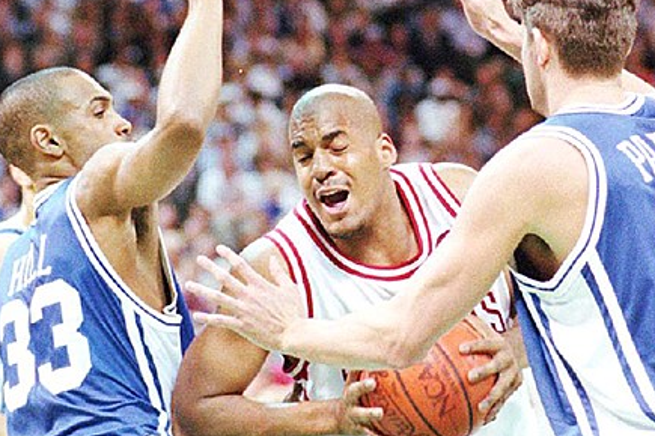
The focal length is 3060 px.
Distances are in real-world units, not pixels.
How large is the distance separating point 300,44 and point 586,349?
76.1 feet

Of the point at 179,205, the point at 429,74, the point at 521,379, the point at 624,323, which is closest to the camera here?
the point at 624,323

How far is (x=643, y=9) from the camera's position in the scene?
32837mm

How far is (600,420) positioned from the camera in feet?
24.5

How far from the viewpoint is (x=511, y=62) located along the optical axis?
102 ft

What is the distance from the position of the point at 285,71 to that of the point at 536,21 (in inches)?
864

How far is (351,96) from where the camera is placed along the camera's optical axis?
975cm

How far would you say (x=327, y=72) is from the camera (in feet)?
99.0

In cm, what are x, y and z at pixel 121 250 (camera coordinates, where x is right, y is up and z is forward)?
(-60, -9, 894)

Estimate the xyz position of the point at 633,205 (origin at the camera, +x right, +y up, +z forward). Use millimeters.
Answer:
(734, 31, 7344)

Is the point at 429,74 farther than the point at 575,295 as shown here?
Yes

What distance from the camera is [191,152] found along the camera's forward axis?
27.7ft

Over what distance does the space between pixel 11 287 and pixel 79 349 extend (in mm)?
699

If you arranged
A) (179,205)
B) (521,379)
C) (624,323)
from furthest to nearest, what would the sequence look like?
1. (179,205)
2. (521,379)
3. (624,323)

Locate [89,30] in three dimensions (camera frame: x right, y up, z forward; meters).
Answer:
(-2.25, 1.77, 28.93)

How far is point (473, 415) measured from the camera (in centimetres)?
836

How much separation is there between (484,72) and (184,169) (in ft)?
72.5

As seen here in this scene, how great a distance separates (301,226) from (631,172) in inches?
96.2

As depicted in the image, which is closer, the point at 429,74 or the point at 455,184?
the point at 455,184

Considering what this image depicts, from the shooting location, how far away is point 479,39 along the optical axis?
1265 inches

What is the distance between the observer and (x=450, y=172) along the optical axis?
400 inches

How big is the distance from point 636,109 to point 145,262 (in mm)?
1983

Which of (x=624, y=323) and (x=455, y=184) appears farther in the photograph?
(x=455, y=184)
